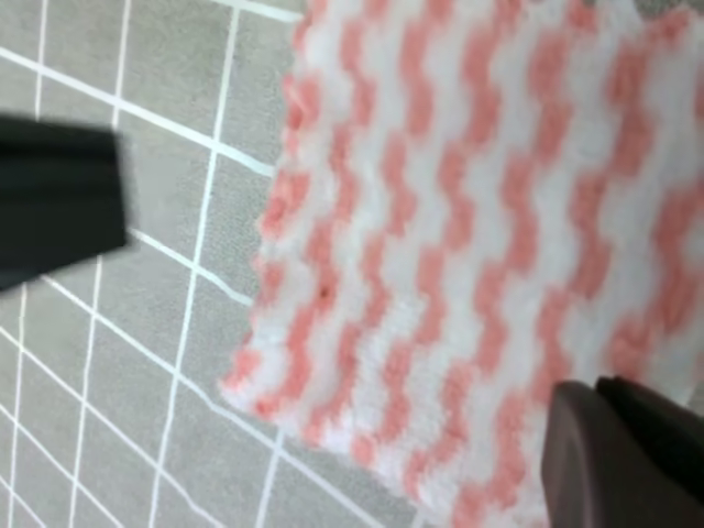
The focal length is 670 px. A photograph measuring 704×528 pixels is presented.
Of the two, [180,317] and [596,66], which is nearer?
[596,66]

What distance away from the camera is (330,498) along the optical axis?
193 millimetres

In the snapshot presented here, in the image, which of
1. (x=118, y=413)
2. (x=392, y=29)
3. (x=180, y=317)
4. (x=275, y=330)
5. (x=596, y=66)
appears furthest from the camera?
(x=118, y=413)

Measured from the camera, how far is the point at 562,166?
5.17 inches

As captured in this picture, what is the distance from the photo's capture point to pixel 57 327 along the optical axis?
0.274 meters

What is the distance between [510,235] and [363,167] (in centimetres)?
4.1

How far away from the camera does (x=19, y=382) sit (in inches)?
12.07

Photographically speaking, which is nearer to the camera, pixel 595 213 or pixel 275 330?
pixel 595 213

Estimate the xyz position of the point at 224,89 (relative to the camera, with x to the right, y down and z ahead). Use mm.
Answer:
(-32, -54, 187)

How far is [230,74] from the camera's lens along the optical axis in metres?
0.185

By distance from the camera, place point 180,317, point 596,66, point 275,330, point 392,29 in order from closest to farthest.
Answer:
1. point 596,66
2. point 392,29
3. point 275,330
4. point 180,317

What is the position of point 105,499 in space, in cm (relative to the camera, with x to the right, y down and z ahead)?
(-9.6, 8.9, 27.7)

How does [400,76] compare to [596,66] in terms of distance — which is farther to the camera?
[400,76]

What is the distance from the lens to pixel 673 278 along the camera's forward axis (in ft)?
0.404

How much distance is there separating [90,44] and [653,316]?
19.1cm

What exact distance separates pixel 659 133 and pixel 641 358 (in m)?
0.042

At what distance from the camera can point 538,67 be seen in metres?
0.131

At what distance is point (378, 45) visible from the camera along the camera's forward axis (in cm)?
15.3

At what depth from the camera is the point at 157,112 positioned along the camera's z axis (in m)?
0.208

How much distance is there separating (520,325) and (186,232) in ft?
0.371

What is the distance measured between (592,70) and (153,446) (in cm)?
19.5

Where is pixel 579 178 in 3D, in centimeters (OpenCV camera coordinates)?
(4.6, -2.0, 13.0)

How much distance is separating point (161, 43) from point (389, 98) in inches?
3.34
